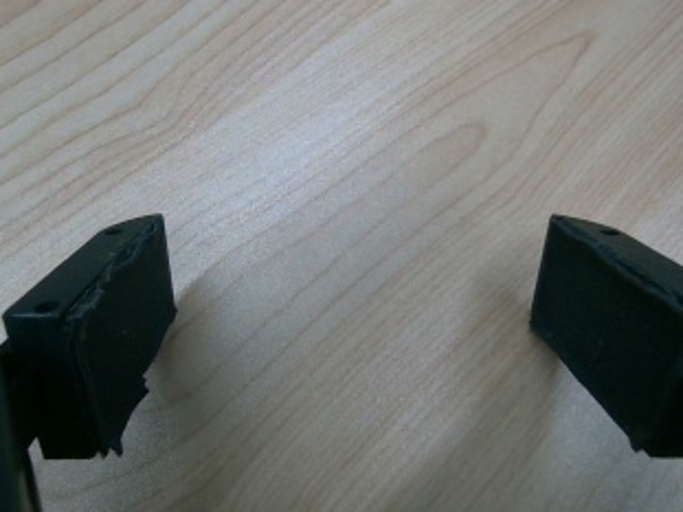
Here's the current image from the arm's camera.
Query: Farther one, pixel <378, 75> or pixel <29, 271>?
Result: Pixel <378, 75>.
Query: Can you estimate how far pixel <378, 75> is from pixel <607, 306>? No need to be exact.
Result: Approx. 0.08 metres.
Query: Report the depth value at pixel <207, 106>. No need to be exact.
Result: Approx. 0.12 metres.
